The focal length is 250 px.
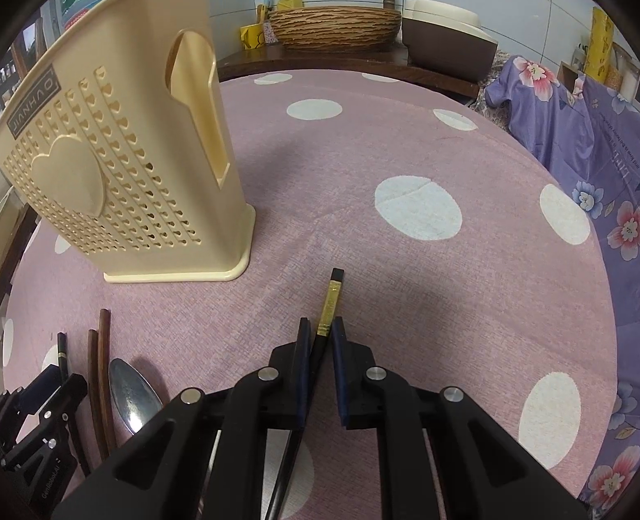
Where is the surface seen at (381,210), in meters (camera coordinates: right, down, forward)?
(0.044, -0.035, 0.174)

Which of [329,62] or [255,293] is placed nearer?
[255,293]

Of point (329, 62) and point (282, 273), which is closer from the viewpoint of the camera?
point (282, 273)

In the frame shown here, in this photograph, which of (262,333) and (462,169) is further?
(462,169)

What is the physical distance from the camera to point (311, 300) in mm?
140

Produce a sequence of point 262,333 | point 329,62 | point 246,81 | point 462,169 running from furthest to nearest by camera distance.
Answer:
point 329,62
point 246,81
point 462,169
point 262,333

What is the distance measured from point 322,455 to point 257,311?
0.085 metres

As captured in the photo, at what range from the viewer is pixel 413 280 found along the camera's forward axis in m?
0.142

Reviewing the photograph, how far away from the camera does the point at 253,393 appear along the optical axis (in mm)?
65

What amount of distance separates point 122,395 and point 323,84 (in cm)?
44.1

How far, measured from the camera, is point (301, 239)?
0.162 meters

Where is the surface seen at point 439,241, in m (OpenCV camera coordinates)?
(0.081, -0.013, 0.157)

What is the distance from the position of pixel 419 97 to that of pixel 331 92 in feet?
0.438

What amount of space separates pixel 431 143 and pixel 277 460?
289 mm

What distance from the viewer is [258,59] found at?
0.514 metres

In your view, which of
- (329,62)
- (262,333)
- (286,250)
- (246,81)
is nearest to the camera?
(262,333)

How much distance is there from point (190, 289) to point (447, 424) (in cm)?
15.3

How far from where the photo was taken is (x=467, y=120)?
0.872ft

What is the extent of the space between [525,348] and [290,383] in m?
0.144

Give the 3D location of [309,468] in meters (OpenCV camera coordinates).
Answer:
(-0.005, 0.099, 0.090)

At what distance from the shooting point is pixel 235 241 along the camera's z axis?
0.461 feet

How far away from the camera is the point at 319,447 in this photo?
9.6cm

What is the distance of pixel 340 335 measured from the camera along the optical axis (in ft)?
0.331
